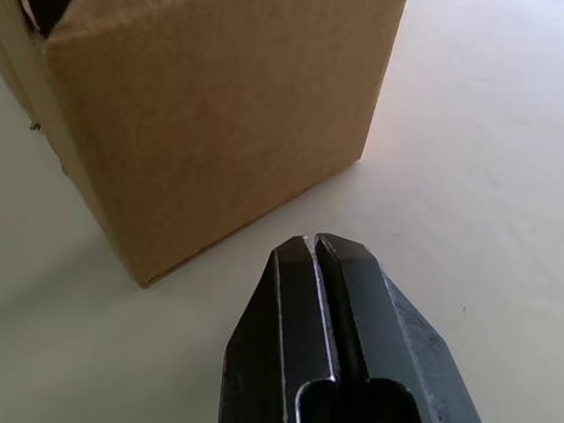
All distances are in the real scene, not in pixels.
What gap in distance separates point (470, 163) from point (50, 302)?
0.349 ft

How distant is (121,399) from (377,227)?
0.068 metres

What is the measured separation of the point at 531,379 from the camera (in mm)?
92

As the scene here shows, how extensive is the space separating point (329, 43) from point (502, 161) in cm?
6.3

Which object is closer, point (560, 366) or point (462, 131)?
point (560, 366)

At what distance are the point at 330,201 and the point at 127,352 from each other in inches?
2.32

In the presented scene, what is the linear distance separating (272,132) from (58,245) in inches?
2.22

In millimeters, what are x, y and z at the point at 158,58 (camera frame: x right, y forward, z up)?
(-17, 66, 21)

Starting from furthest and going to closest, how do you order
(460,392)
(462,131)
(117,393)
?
(462,131), (117,393), (460,392)

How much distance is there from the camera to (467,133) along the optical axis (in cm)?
13.0

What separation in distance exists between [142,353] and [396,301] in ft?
0.171

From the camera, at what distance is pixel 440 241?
0.365ft

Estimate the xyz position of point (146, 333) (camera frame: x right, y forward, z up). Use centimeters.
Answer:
(-2.8, 9.7, -2.5)

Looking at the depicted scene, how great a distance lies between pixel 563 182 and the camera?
0.396ft

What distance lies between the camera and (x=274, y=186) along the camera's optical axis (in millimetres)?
111

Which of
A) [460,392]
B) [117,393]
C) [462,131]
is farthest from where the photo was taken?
[462,131]

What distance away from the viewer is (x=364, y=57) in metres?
0.098

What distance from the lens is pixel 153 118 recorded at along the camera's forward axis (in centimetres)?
7.3

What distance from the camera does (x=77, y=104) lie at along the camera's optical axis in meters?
0.063

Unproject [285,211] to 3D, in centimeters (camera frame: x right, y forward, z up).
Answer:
(0.1, 11.8, 0.0)

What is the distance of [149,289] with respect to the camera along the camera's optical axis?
10.3 centimetres

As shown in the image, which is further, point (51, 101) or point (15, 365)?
point (15, 365)

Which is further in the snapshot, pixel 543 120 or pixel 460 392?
pixel 543 120
